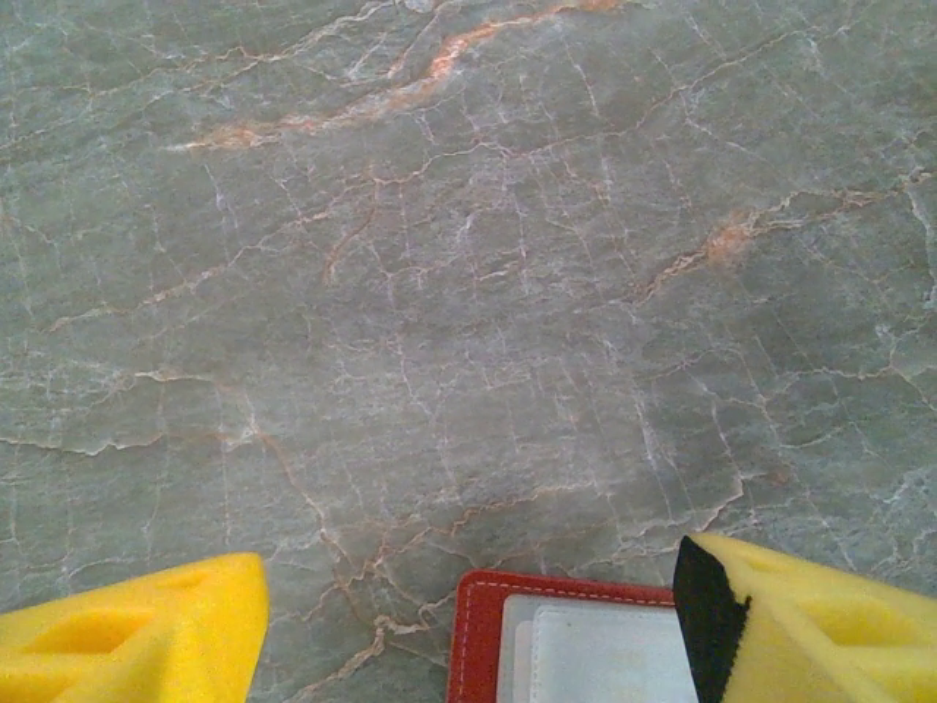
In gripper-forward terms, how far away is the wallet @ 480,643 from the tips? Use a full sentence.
Depth-wise, along the approach, the wallet @ 480,643 lies in front of the fingers by 3.1cm.
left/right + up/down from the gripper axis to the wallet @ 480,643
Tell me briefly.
Shift 0.3cm right and 5.9cm down.
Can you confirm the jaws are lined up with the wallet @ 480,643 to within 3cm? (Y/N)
N
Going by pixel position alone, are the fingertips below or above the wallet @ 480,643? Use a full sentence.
In the camera image, the fingertips are above the wallet @ 480,643.
